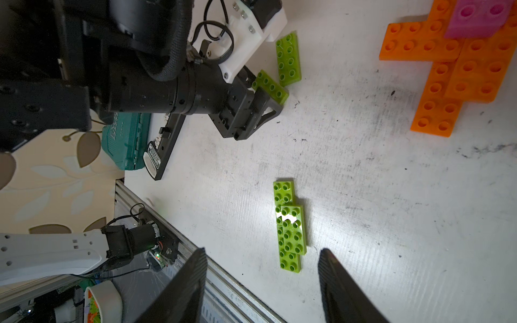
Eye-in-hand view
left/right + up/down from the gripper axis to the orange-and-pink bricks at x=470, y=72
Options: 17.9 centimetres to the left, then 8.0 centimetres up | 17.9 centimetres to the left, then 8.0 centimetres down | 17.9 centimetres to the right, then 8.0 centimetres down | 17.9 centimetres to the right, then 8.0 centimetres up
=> 17.9 centimetres to the right, then 8.0 centimetres up
